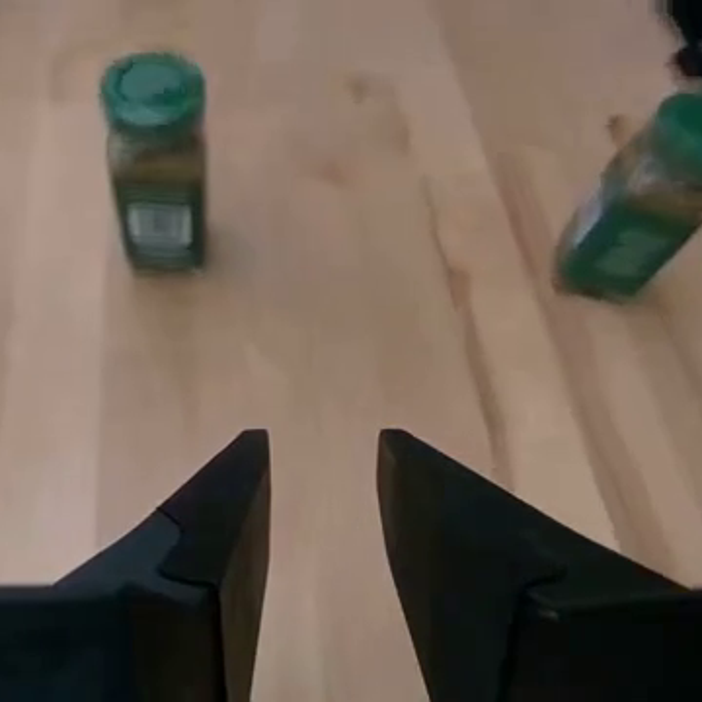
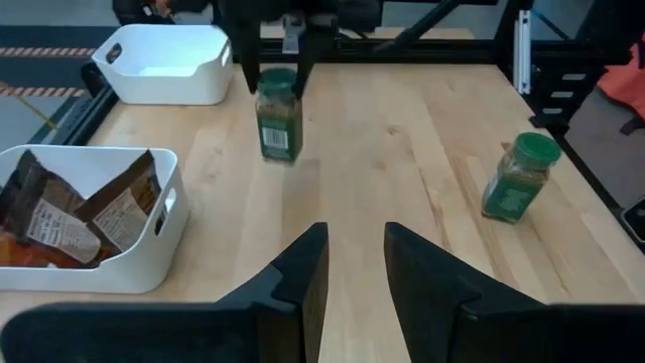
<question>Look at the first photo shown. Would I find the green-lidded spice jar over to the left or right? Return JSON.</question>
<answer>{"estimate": "left"}</answer>
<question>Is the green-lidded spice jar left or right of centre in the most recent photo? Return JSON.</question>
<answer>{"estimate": "right"}</answer>
